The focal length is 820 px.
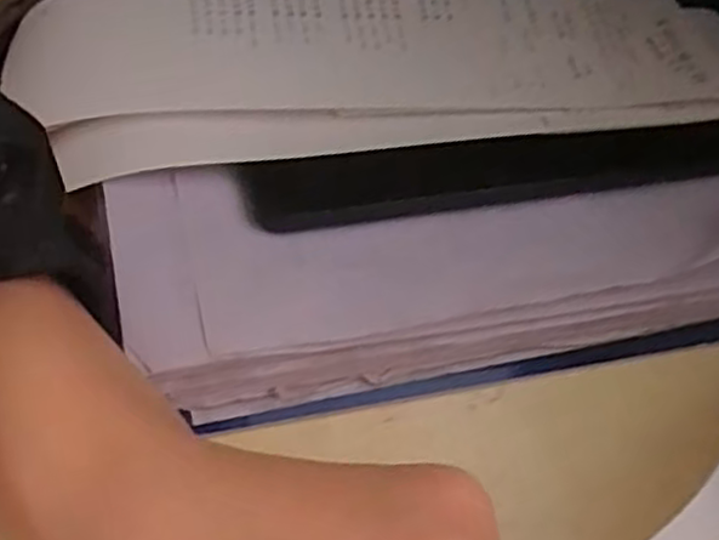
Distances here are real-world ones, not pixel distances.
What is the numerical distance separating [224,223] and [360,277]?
4.3cm

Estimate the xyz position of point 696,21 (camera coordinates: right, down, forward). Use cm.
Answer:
(12.6, -9.3, 31.5)

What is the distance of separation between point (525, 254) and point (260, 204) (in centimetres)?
8.2

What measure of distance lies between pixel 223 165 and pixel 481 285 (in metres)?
0.085

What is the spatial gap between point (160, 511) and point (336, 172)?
0.420ft

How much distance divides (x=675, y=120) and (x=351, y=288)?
132mm

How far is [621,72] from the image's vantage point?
0.291 m

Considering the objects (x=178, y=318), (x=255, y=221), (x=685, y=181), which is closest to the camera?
(x=178, y=318)

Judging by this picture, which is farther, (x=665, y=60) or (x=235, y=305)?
(x=665, y=60)

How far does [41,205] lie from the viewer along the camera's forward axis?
6.16 inches

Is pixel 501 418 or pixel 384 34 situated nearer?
pixel 501 418

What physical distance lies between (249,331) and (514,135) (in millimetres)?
112

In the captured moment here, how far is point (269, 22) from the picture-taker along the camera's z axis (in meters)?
0.270

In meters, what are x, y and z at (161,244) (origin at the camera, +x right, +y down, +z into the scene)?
(-0.057, -0.007, 0.234)

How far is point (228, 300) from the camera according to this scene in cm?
22.5

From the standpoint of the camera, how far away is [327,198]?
249 millimetres

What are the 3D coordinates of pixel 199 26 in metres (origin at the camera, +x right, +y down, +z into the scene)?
(-0.051, -0.078, 0.262)

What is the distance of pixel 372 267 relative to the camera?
0.239 metres

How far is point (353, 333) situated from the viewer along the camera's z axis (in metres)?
0.226

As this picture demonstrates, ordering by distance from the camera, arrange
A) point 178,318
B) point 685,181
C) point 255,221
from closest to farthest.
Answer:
point 178,318
point 255,221
point 685,181

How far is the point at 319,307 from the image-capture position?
228 millimetres

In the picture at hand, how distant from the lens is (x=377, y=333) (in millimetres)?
228

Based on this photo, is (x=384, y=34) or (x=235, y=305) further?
(x=384, y=34)
